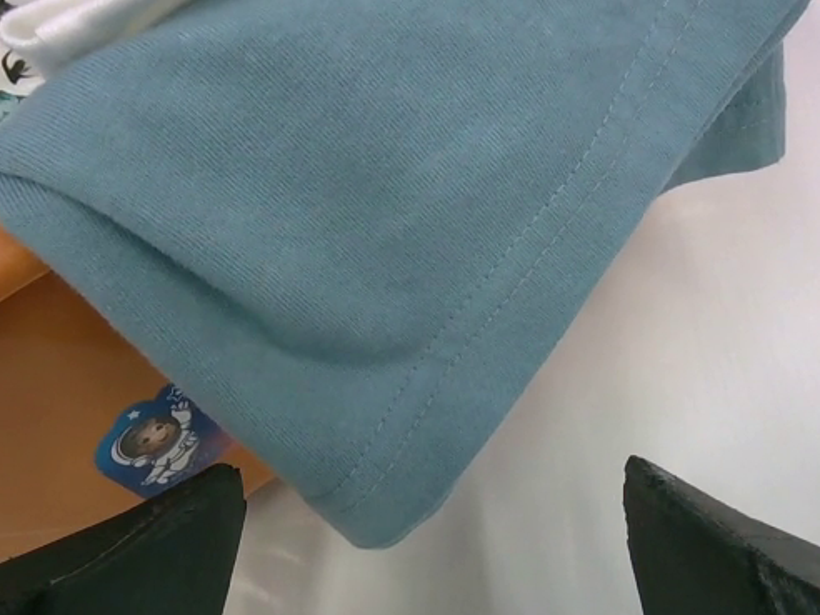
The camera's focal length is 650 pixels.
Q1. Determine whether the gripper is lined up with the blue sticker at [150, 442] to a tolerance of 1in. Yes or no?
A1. no

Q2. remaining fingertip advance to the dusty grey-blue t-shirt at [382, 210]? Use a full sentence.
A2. Only counting the approach direction, the dusty grey-blue t-shirt at [382, 210] is forward of the fingertip plane by 1.7cm.

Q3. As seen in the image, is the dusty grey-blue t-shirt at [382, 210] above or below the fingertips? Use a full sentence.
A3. In the image, the dusty grey-blue t-shirt at [382, 210] is above the fingertips.

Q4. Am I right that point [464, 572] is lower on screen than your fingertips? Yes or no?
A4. Yes.

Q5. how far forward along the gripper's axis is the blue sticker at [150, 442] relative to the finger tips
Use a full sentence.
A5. Depth-wise, along the approach, the blue sticker at [150, 442] lies in front of the fingers by 1.4cm.

